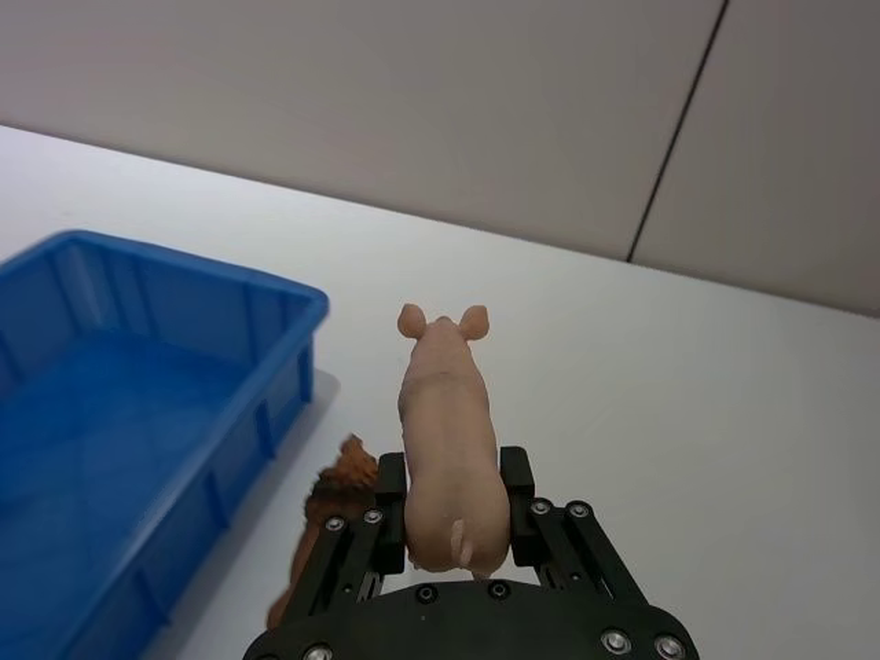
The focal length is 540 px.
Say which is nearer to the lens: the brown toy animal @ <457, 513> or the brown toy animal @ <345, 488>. The brown toy animal @ <457, 513>, I think.
